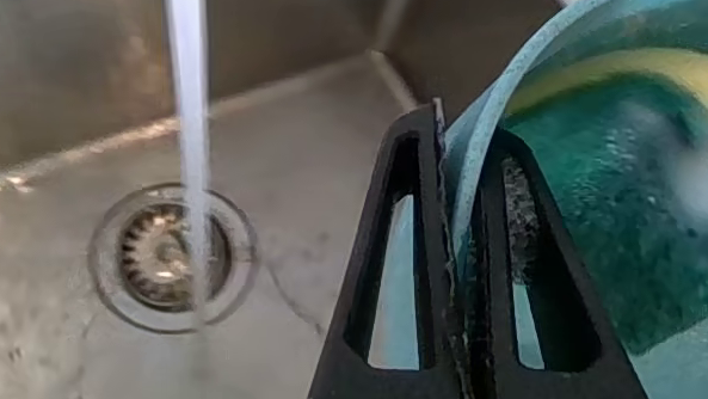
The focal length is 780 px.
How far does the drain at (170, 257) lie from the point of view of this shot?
About 0.605 m.
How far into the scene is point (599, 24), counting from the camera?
About 0.143 m.
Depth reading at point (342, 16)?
About 0.628 m.
